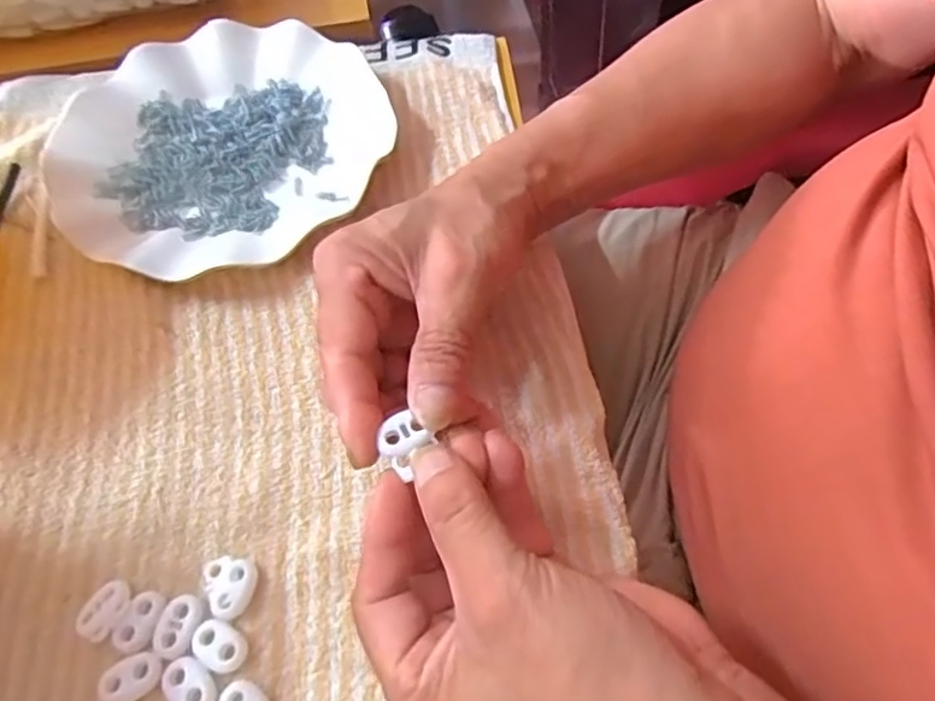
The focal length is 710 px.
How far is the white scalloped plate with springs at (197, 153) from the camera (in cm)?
40.7
